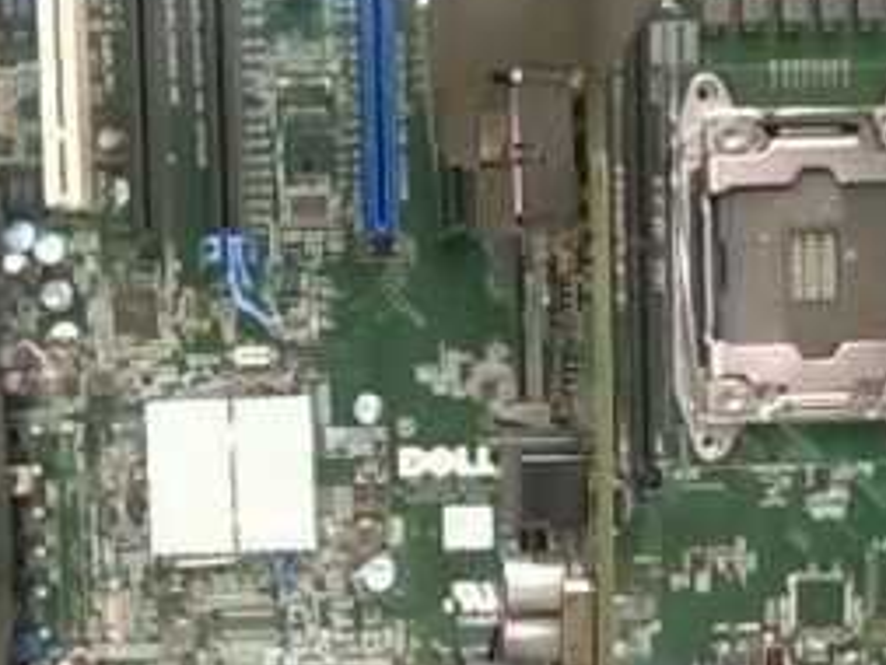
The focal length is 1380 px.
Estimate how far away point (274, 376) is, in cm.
37.1
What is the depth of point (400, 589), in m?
0.376
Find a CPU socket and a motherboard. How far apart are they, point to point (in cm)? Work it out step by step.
CPU socket: pixel (810, 295), depth ≈ 37.1 cm
Motherboard: pixel (292, 330), depth ≈ 37.0 cm
Gap in the image plane ≈ 14.0 cm
Depth gap = 37.1 − 37.0 = 0.1 cm
Total distance = √(gap in the image plane² + depth gap²) = √(14.0² + 0.1²) = 14.0 cm
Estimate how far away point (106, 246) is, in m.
0.368
